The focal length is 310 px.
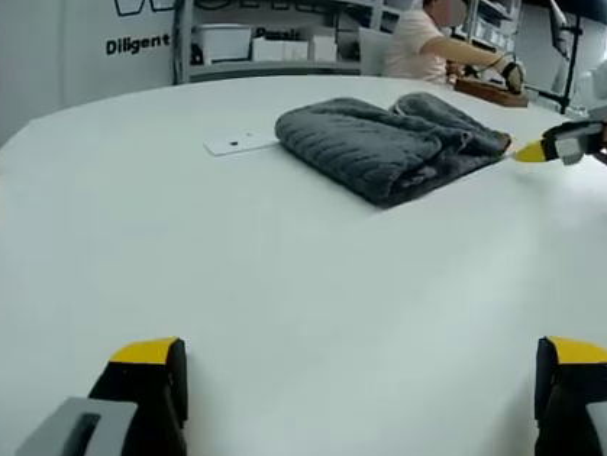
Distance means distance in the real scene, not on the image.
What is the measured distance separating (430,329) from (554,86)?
2.119 metres

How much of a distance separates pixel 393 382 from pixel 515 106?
1315 mm

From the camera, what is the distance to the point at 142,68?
76.16 inches

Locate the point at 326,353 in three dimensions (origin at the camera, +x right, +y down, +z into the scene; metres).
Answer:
(0.009, 0.057, 0.131)

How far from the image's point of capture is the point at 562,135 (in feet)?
0.853

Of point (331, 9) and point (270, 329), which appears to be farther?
point (331, 9)

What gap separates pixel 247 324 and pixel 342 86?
79.0 cm

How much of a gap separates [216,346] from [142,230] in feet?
0.382

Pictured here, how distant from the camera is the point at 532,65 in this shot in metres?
4.017

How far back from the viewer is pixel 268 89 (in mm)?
693

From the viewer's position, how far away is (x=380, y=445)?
92 millimetres

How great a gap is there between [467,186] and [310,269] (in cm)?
20.6

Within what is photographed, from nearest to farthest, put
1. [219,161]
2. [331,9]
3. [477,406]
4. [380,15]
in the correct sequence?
[477,406]
[219,161]
[380,15]
[331,9]

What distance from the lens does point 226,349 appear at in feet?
0.430

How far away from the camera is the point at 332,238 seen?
204mm

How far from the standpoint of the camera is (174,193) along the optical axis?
0.816 feet

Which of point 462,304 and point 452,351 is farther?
point 462,304

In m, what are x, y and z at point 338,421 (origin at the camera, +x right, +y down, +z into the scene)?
(0.010, 0.076, 0.102)

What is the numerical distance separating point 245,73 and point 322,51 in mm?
674

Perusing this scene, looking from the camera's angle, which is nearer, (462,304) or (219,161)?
(462,304)

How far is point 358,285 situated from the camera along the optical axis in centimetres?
16.8

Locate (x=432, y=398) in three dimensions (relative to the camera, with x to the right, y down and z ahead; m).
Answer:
(0.051, 0.074, 0.107)

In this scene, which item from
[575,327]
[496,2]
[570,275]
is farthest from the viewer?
[496,2]
